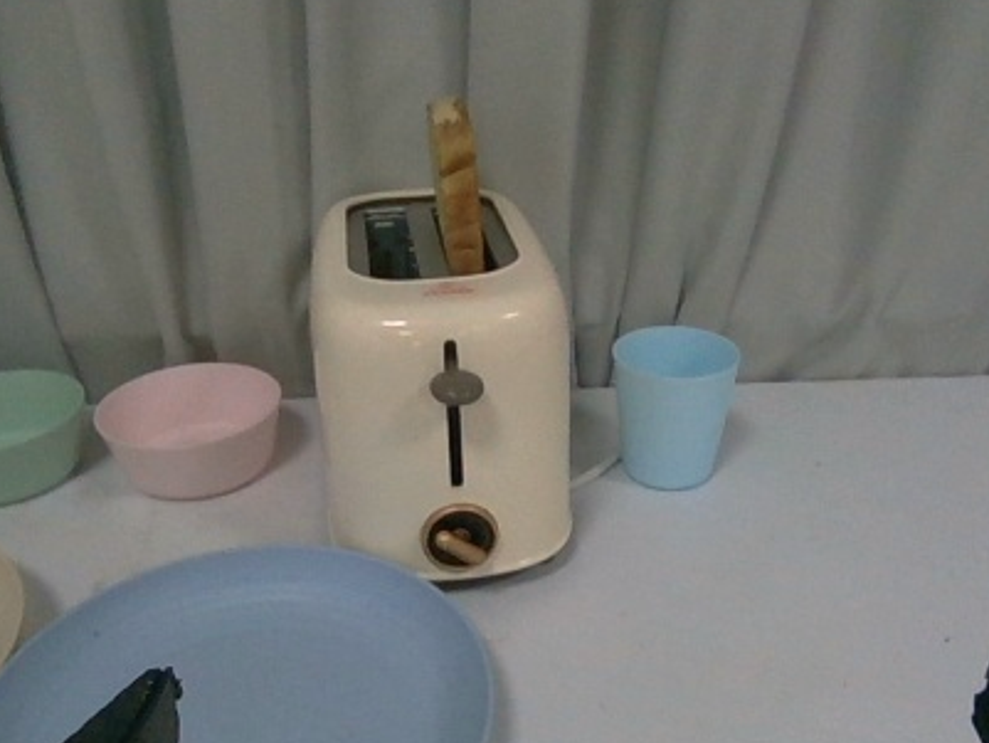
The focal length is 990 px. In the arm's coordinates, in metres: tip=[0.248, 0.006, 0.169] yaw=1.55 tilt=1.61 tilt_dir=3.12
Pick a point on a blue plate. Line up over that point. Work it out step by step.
Blue plate: at (233, 734)
Where the gripper would land: below the image
Error right in the image ~ -0.120 m
Error up in the image ~ 0.254 m
Image right, in the arm's axes = (cos(yaw), sin(yaw)) = (cos(1.55), sin(1.55)) = (0.021, 1.000)
Image up, in the arm's axes = (-sin(yaw), cos(yaw)) = (-1.000, 0.021)
Move = error right * image right + error up * image up = -0.120 * (0.021, 1.000) + 0.254 * (-1.000, 0.021) = (-0.257, -0.115) m
Target = tip + move = (0.248, 0.006) + (-0.257, -0.115) = (-0.009, -0.109) m
Length of the move = sqrt((-0.257)**2 + (-0.115)**2) = 0.282 m
Lined up before moving (within 0.02 m)? 0.282 >= 0.02, so no
